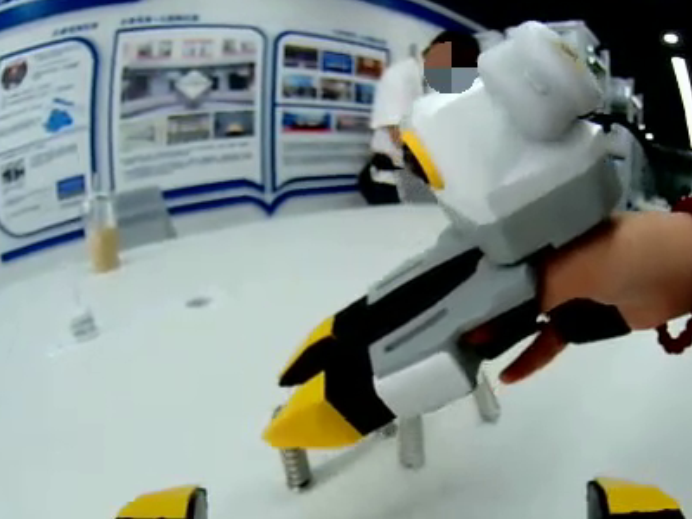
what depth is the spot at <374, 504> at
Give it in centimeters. 17
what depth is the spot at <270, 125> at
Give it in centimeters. 225
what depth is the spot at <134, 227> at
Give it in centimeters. 153
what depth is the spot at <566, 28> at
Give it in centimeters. 176
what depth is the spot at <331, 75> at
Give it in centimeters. 240
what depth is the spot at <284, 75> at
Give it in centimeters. 220
